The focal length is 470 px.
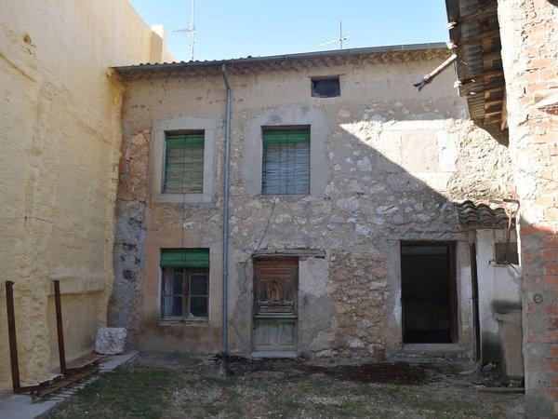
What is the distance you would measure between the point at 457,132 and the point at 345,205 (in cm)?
230

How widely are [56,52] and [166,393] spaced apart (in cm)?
513

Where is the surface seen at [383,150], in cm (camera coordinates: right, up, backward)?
(185, 104, -838)

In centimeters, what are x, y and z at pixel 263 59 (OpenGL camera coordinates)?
(-28, 270, -852)

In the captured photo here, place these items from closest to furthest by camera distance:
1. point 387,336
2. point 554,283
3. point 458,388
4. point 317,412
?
point 554,283 < point 317,412 < point 458,388 < point 387,336

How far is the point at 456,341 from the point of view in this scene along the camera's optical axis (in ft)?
26.7

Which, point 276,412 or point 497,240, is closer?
point 276,412

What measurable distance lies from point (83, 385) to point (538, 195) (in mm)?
5947

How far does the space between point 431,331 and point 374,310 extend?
3878mm

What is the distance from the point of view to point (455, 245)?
27.2ft

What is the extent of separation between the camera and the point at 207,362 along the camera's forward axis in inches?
311

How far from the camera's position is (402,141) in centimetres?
835

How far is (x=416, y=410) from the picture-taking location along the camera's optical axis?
5.52 metres

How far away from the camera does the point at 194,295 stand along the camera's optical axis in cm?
877

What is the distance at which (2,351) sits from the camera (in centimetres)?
594

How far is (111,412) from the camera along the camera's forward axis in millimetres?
5391

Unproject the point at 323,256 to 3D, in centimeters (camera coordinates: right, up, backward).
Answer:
(77, -82, -829)

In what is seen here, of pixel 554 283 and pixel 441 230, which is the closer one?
pixel 554 283

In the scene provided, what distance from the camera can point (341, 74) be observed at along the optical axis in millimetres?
8672

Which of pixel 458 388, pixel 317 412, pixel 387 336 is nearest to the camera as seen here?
pixel 317 412

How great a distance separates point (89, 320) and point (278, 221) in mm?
3723

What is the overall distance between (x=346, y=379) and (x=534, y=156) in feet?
14.5
